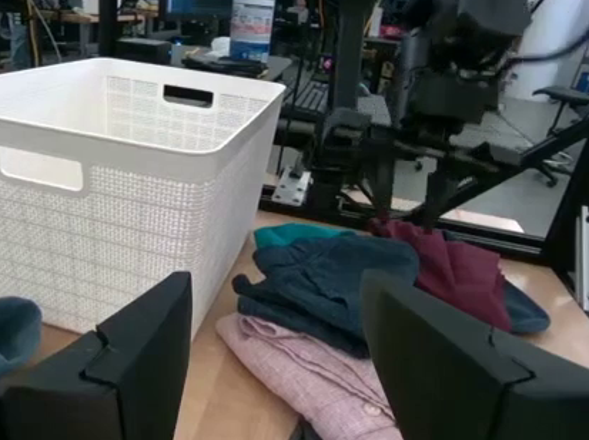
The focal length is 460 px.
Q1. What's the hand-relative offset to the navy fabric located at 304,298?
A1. Right 2.3 in, down 6.8 in and forward 11.0 in.

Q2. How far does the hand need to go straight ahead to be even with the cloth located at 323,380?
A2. 8.5 in.

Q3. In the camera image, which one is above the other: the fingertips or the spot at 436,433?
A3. The fingertips.

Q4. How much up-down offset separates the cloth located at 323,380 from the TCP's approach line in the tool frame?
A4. Down 8.4 in.

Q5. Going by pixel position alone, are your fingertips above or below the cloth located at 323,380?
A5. Above.

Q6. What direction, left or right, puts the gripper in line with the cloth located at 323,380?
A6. Right.

